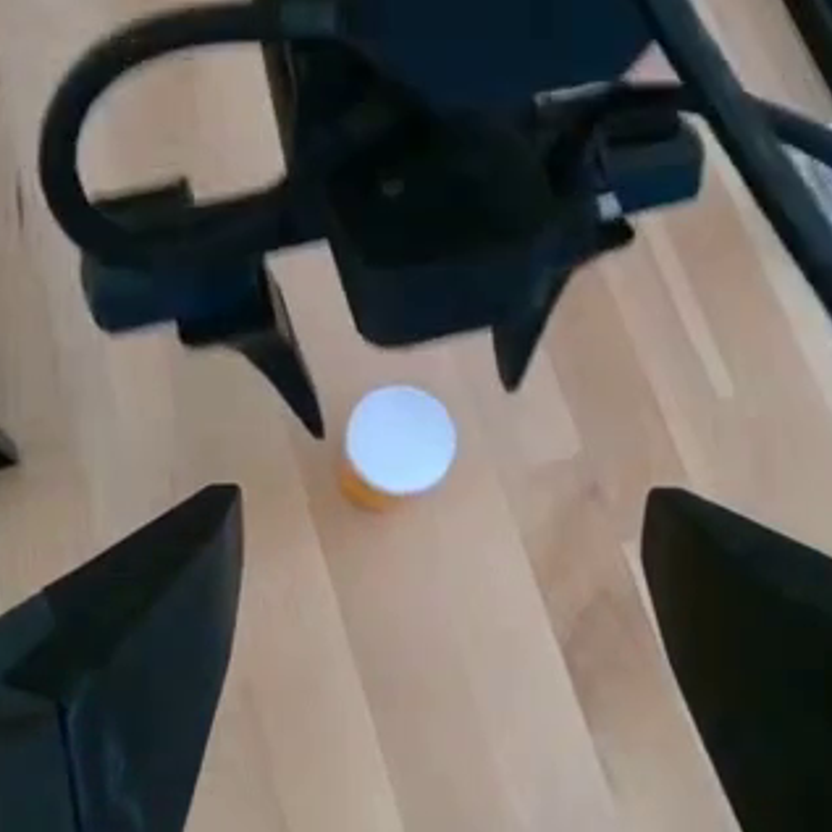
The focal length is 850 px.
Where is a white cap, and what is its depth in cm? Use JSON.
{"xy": [400, 434], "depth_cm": 34.6}
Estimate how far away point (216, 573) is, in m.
0.092
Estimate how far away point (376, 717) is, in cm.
37.3
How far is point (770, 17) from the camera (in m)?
0.539
